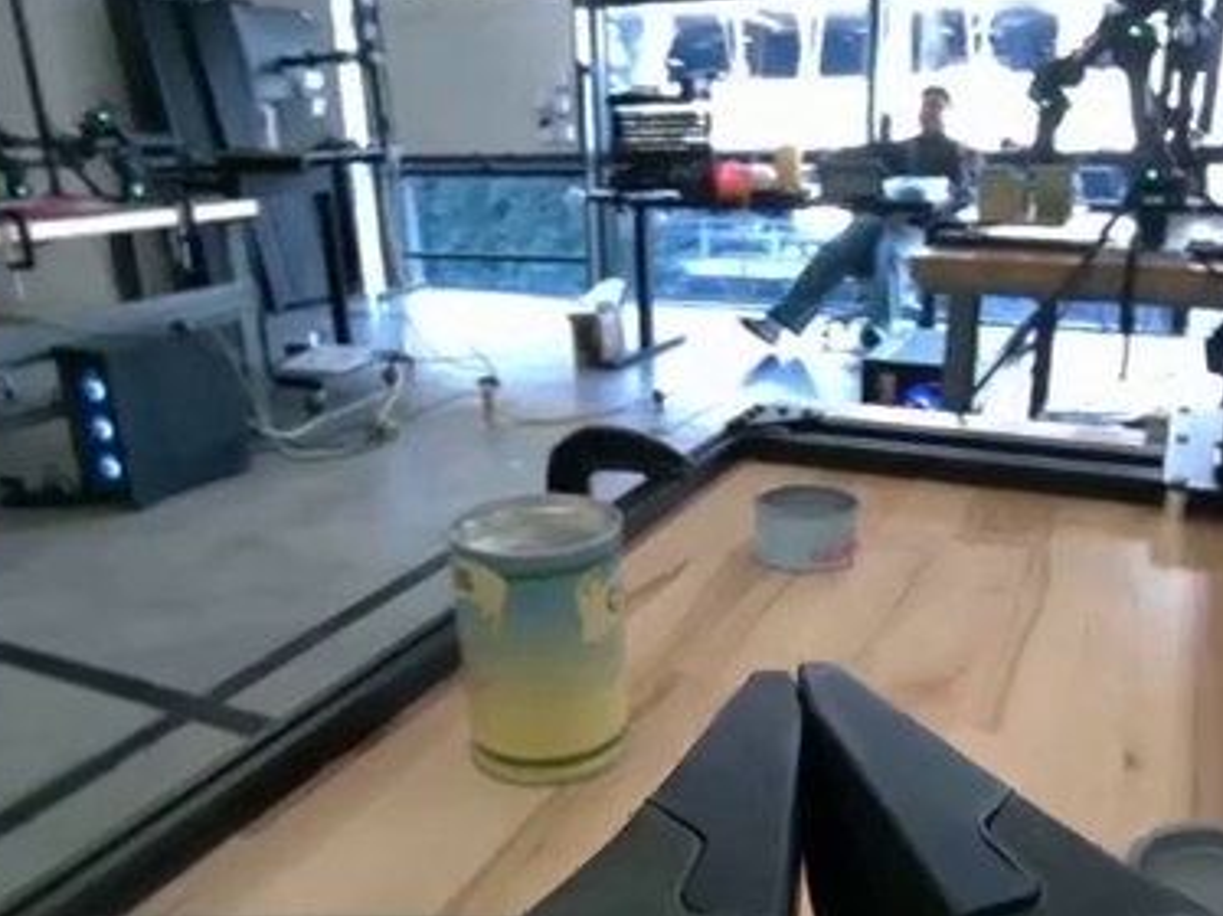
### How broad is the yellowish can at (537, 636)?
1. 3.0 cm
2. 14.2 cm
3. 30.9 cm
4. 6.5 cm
4

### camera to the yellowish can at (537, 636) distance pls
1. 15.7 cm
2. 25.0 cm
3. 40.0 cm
3

